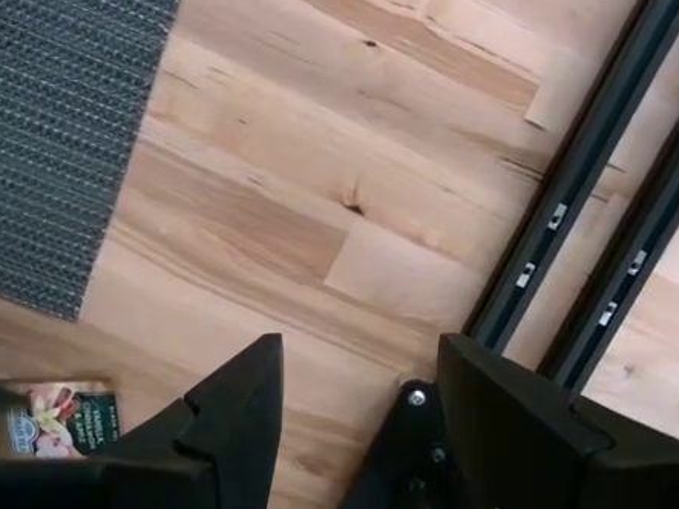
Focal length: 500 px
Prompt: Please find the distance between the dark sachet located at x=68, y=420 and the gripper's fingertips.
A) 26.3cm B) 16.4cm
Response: A)

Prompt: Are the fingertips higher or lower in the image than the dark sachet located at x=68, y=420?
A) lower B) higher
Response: B)

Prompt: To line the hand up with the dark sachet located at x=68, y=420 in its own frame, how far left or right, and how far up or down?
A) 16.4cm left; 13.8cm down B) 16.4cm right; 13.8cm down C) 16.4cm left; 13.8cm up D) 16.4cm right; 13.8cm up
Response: A)

